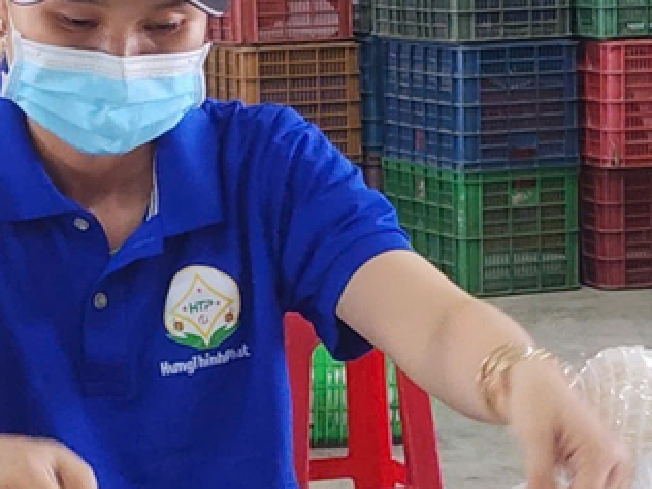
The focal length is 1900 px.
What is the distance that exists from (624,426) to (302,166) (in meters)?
0.68

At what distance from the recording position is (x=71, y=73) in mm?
1837

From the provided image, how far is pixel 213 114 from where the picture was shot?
205cm

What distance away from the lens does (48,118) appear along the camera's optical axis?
1.87 metres

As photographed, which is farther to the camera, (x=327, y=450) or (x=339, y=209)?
(x=327, y=450)

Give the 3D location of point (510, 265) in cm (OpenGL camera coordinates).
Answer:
(72, -8, -742)

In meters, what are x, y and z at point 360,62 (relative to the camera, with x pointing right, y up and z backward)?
(0.14, 0.75, -7.86)

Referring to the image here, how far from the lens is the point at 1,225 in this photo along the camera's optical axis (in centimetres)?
187

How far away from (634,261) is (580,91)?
0.70m

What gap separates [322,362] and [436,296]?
143 inches

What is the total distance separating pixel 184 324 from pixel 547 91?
5.60 m

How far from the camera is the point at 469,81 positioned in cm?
724

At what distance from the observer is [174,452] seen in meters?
1.89

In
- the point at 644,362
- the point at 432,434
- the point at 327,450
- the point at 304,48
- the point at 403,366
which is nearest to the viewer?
the point at 644,362

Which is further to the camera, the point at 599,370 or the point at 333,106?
the point at 333,106

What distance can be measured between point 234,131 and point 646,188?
560 centimetres

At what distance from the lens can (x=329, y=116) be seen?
779 cm

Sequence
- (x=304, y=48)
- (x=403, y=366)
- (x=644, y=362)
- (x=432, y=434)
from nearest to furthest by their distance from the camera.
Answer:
1. (x=644, y=362)
2. (x=403, y=366)
3. (x=432, y=434)
4. (x=304, y=48)

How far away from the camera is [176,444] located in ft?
6.21

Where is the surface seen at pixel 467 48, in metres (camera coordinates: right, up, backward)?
(0.54, 0.74, -7.20)

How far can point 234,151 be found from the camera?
1.99 m

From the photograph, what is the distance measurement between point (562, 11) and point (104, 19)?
567cm

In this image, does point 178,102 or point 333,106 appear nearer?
point 178,102
